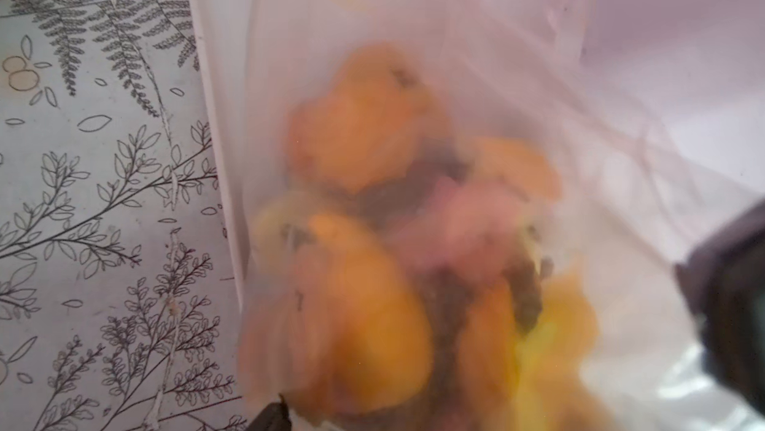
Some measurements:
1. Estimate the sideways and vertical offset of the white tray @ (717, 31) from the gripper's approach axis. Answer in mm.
170 millimeters to the right / 54 millimeters up
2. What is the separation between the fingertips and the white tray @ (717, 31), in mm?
About 264 millimeters
